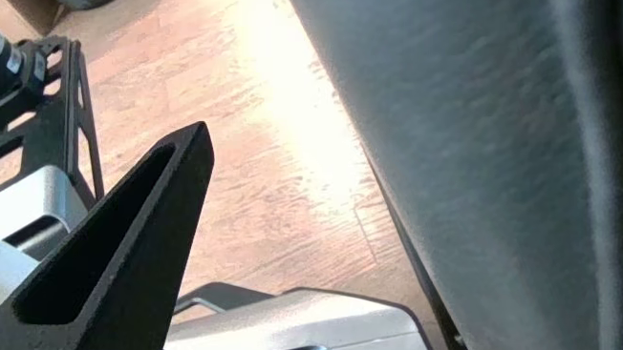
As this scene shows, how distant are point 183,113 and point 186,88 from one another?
0.297ft

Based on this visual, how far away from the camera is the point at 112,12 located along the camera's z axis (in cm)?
191.0

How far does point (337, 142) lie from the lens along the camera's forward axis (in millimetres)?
1151

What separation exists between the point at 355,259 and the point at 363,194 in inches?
5.18

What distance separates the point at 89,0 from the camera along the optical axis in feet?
5.912

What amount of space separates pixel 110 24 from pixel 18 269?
1642mm

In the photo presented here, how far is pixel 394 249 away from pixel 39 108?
0.563 meters

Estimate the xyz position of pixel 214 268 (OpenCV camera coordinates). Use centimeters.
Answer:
(-16.0, 15.8, 107.7)

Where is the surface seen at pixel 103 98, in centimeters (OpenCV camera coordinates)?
(-50.7, -19.1, 159.5)

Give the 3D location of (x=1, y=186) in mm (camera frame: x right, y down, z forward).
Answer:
(-221, 8, 475)

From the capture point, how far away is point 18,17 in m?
1.743

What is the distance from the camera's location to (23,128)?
0.533m

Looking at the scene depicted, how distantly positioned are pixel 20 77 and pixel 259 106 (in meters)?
0.780

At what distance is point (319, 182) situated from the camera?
1103 mm

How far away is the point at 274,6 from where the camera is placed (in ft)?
5.145

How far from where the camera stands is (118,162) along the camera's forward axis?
1.398 meters

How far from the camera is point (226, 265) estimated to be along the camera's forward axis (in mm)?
1065
